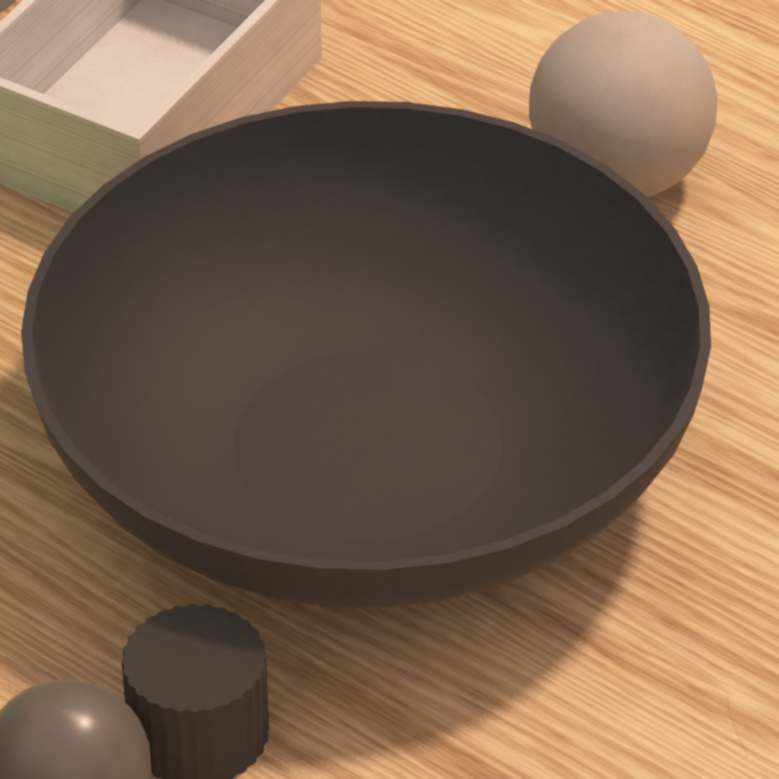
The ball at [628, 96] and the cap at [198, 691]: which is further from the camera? ball
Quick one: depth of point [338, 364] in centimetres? 101.9
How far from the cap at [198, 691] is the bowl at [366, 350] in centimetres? 16.0
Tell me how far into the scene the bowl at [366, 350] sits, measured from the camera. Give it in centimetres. 102.3
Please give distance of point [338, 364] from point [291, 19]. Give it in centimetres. 13.4
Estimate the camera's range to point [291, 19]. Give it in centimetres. 109.8
